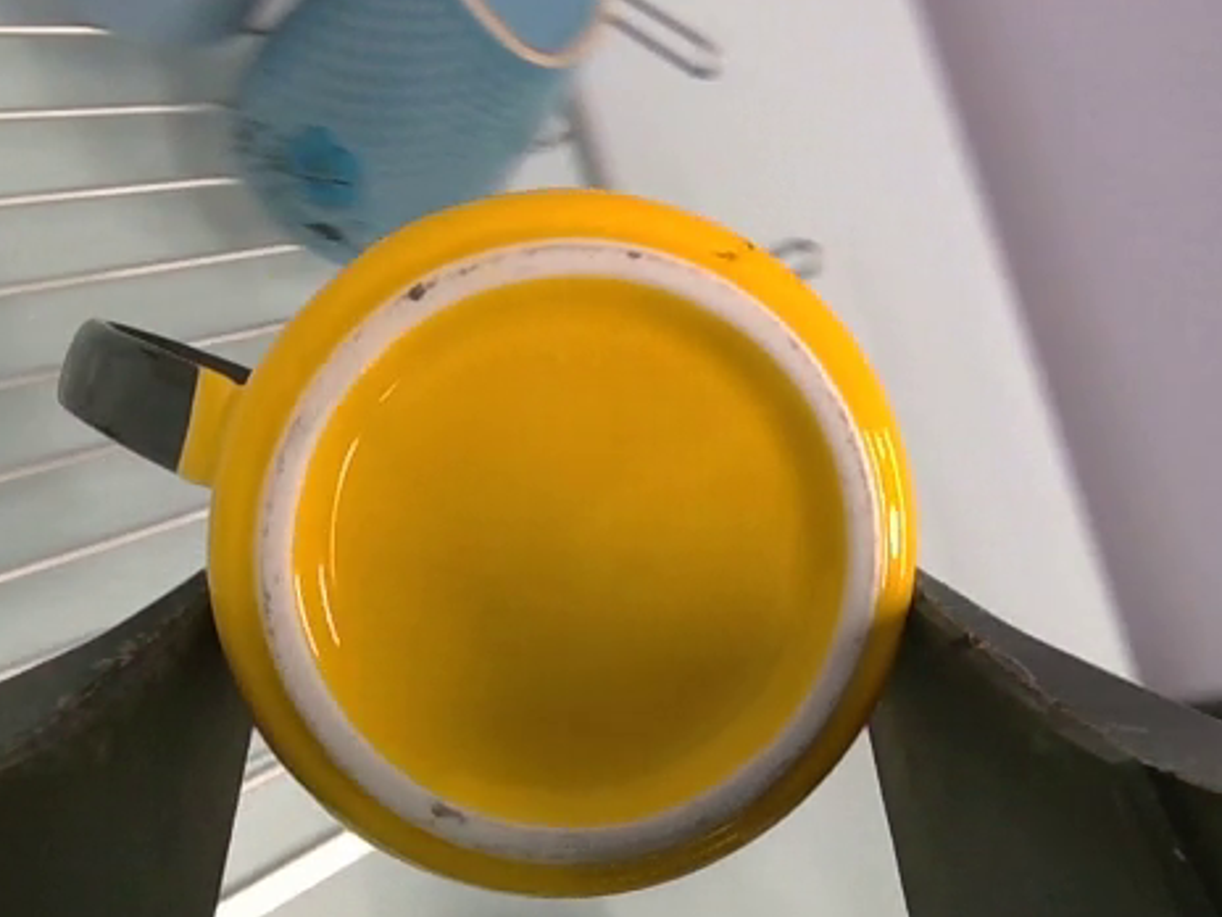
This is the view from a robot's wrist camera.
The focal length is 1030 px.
Ignore everything else; how wide is the yellow mug at pixel (559, 559)?
(A) 8.1 cm (B) 14.5 cm (C) 4.5 cm (D) 26.2 cm
(A) 8.1 cm
distance the pale blue cup at pixel (414, 77) and the yellow mug at pixel (559, 559)
(A) 32.1 cm (B) 18.2 cm
(B) 18.2 cm
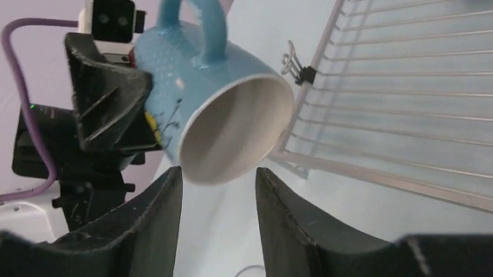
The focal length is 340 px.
Ignore everything else; how wide is the pale blue cup at pixel (220, 107)?
(A) 15.9 cm (B) 24.0 cm (C) 6.9 cm (D) 10.5 cm
(C) 6.9 cm
distance the rack at pixel (395, 113) and the pale blue cup at pixel (220, 107)
(A) 16.3 cm (B) 27.8 cm (C) 9.5 cm
(B) 27.8 cm
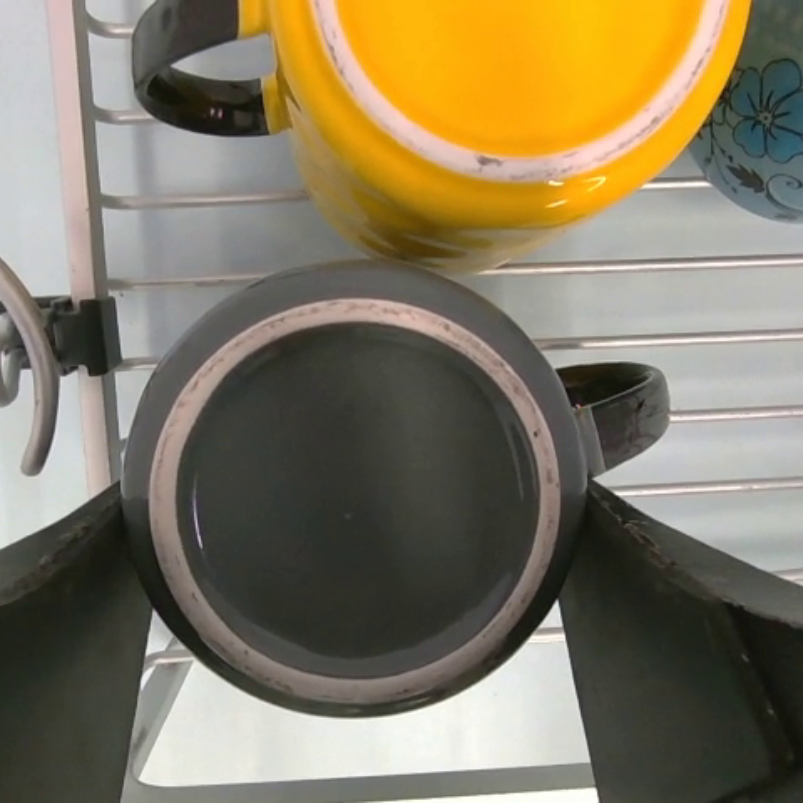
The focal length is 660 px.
Ignore everything else; how wide is the dark grey mug at pixel (362, 459)?
(A) 8.1 cm (B) 4.1 cm
(A) 8.1 cm
distance the rack at pixel (76, 29) and the yellow mug at pixel (459, 129)
(A) 11.6 cm (B) 21.2 cm
(A) 11.6 cm
